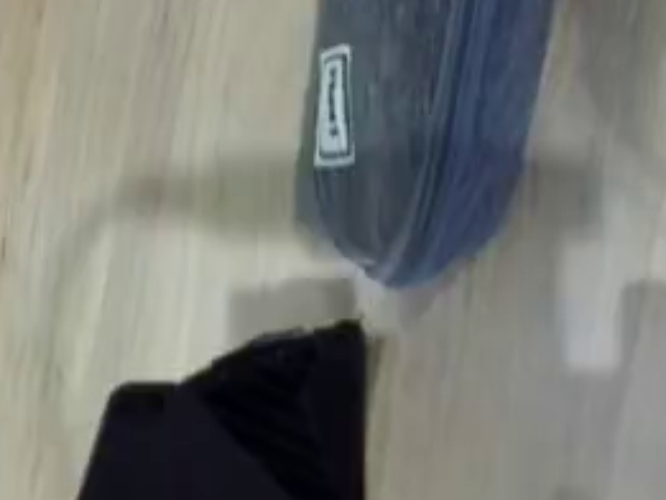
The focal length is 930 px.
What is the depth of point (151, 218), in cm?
34.5
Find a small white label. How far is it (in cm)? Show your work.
Pixel: (333, 151)
Edges: (334, 47), (334, 167)
Apparent size = 167 - 47 = 120 px
True size: about 3.9 cm
Distance from the camera = focal length * true size / apparent size = 930 * 3.9 / 120 = 30.2 cm
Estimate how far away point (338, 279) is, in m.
0.343
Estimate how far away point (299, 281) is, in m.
0.344
